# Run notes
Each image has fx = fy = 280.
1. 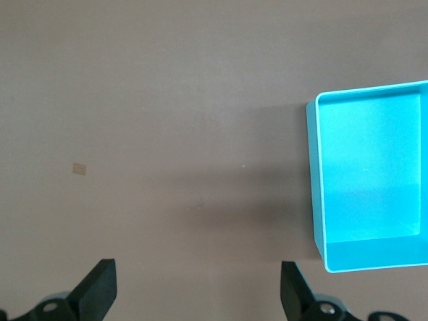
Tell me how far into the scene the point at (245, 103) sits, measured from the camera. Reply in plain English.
Looking through the camera, the point at (245, 103) is about 0.563 m away.

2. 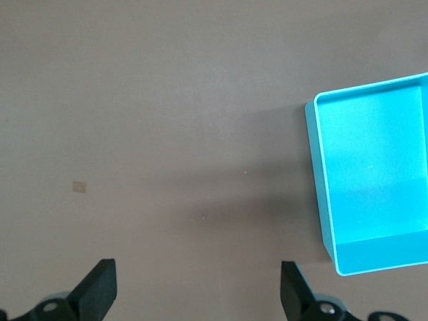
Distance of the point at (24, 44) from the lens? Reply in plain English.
Seen from the camera, the point at (24, 44) lies at a depth of 0.563 m.

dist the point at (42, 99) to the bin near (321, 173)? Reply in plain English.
As the crow flies, the point at (42, 99) to the bin near (321, 173) is 0.563 m.

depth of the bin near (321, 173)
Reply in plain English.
From where the picture was taken, the bin near (321, 173) is about 0.487 m away.

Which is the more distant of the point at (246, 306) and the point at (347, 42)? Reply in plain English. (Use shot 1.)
Of the point at (246, 306) and the point at (347, 42), the one with the larger depth is the point at (246, 306).

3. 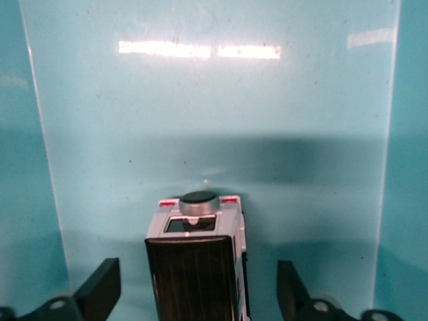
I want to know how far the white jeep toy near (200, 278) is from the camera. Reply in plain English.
From the lens, the white jeep toy near (200, 278) is about 0.136 m away.

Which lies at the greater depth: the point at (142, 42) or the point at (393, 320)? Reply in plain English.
When the point at (142, 42) and the point at (393, 320) are compared by camera distance, the farther is the point at (142, 42).

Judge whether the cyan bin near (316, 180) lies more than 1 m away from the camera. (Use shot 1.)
no

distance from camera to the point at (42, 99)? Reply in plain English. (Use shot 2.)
The photo places the point at (42, 99) at a depth of 0.576 m.

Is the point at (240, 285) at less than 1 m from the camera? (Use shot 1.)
yes

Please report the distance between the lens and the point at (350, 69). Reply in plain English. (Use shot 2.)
In camera coordinates, the point at (350, 69) has a depth of 0.530 m.

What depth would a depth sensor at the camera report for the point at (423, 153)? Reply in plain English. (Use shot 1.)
The depth of the point at (423, 153) is 0.547 m.

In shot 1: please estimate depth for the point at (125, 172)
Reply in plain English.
The point at (125, 172) has a depth from the camera of 0.599 m.

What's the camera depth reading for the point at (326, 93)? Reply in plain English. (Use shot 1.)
From the lens, the point at (326, 93) is about 0.450 m away.

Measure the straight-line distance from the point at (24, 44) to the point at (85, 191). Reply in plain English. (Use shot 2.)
The 3D distance between the point at (24, 44) and the point at (85, 191) comes to 0.315 m.

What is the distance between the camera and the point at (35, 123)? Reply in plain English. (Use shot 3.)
The distance from the camera to the point at (35, 123) is 0.180 m.

